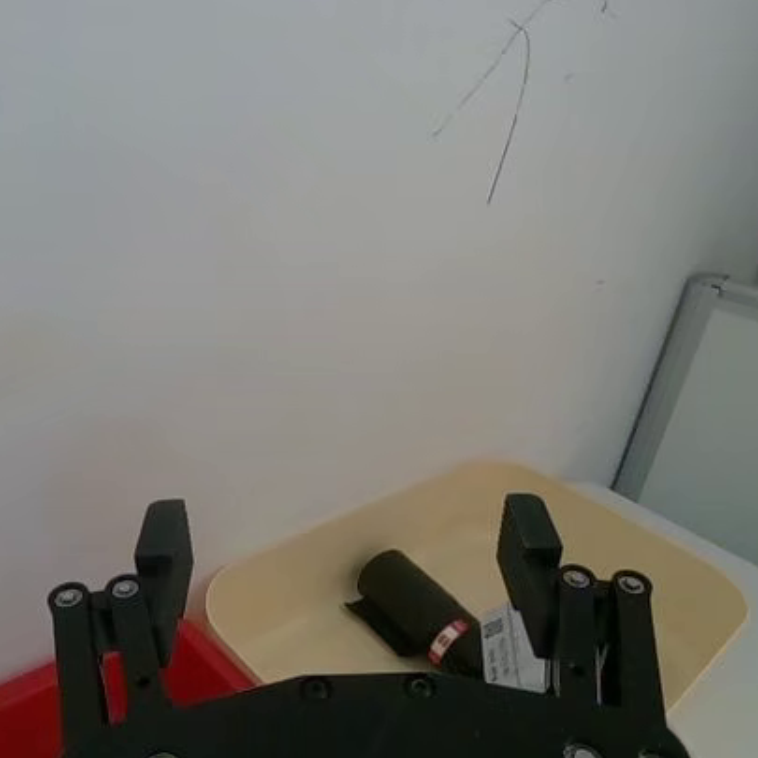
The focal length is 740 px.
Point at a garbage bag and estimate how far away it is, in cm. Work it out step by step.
Pixel: (408, 599)
Edges: (395, 652), (446, 592)
Apparent size = √((446 − 395)² + (652 − 592)²) = 79 px
Actual size ≈ 5.9 cm
Depth = focal length × actual size / apparent size = 740 × 5.9 / 79 = 55.3 cm
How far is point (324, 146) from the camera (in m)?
0.394
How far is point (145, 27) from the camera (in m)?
0.301
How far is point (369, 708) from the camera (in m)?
0.109
